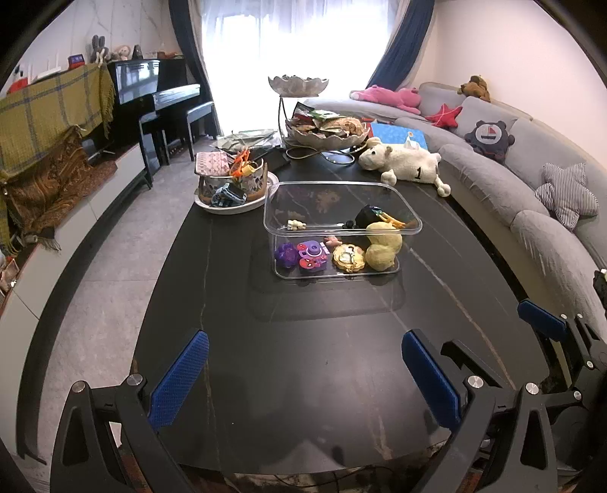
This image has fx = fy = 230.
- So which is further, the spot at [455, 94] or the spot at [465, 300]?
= spot at [455, 94]
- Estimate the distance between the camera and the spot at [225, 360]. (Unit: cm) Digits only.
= 26.7
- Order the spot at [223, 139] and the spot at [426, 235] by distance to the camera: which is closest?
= spot at [426, 235]
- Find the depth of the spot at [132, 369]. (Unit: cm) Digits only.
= 23.8
